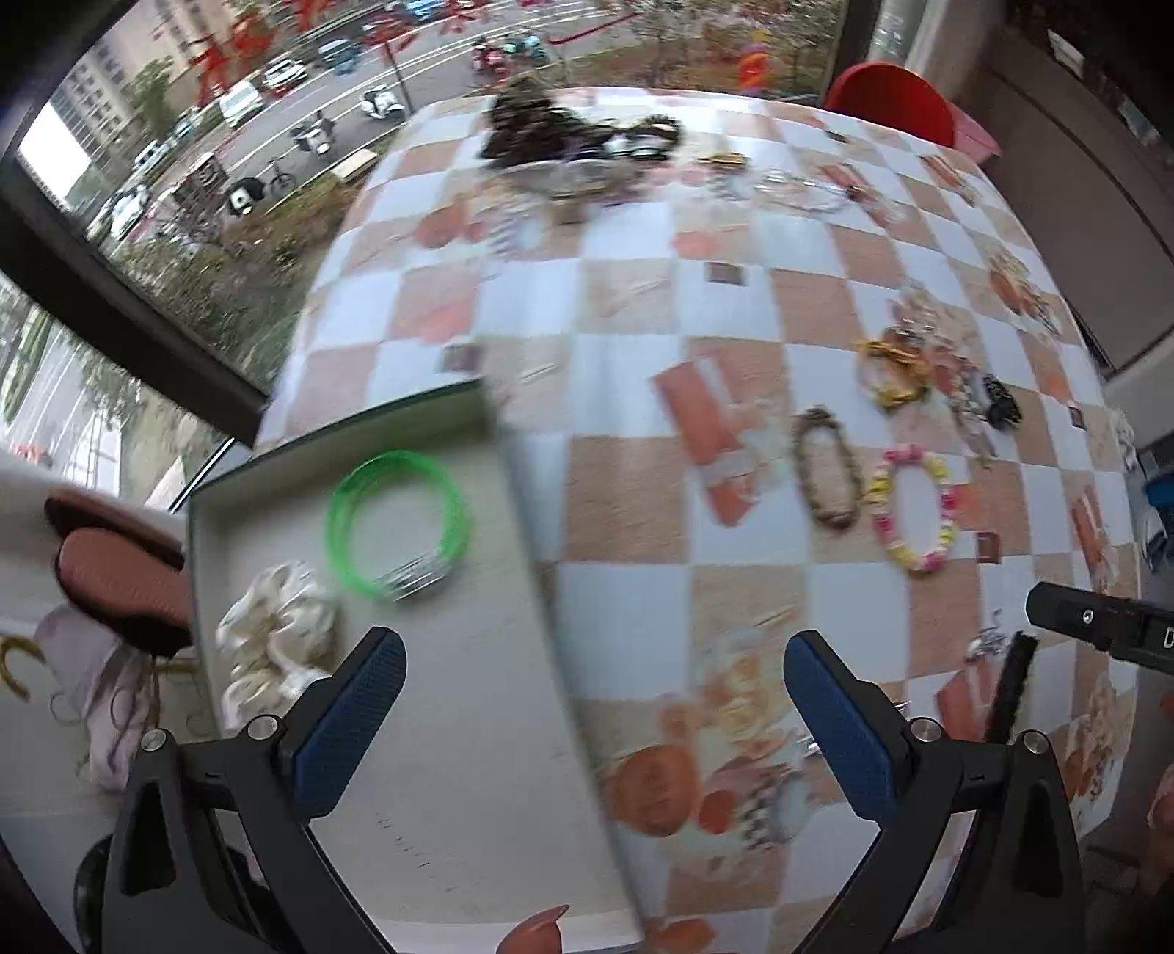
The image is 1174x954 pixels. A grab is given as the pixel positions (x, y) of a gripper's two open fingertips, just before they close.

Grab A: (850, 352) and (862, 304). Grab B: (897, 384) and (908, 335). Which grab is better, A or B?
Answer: B

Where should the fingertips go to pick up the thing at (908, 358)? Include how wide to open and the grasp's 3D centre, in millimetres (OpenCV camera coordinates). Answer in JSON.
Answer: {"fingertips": [[902, 335], [905, 384]], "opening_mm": 42, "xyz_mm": [206, -94, 236]}

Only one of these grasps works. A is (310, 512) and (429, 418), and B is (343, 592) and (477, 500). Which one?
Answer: B

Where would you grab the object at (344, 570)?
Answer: [[331, 567], [466, 481]]

